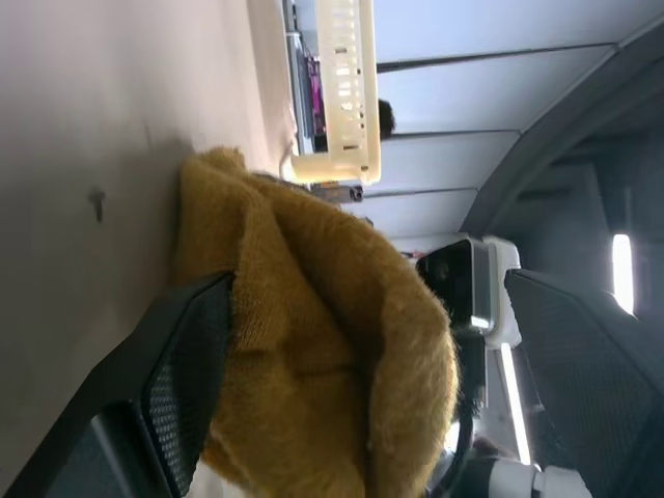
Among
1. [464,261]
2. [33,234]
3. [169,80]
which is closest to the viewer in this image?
[33,234]

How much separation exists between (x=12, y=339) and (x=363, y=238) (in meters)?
0.070

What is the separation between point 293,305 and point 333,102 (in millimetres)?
320

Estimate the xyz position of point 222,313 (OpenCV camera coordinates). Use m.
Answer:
(-0.025, 0.014, 0.091)

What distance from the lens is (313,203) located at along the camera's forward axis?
10.9cm

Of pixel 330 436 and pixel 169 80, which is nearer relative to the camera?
pixel 330 436

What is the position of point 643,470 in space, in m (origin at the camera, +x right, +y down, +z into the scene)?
(0.047, 0.034, 0.062)

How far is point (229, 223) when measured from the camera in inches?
4.33

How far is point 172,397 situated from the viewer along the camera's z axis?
65 millimetres

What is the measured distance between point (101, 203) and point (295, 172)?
38.3cm

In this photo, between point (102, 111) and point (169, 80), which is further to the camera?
point (169, 80)

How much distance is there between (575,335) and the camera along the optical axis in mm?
73

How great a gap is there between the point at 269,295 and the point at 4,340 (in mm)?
51

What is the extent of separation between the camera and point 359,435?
0.094 meters

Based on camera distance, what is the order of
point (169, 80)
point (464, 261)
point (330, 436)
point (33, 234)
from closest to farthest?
point (33, 234) → point (330, 436) → point (169, 80) → point (464, 261)

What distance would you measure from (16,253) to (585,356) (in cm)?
9.7

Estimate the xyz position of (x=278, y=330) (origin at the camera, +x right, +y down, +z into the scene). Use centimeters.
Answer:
(-1.3, 1.9, 9.8)

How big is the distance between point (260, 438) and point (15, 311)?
2.16 inches

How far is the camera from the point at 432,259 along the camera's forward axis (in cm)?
20.4

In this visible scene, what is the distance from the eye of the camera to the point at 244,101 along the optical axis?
0.271 metres

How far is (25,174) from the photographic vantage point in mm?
70

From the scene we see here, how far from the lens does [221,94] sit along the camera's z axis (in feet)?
0.680

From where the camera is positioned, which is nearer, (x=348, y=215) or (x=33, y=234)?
(x=33, y=234)
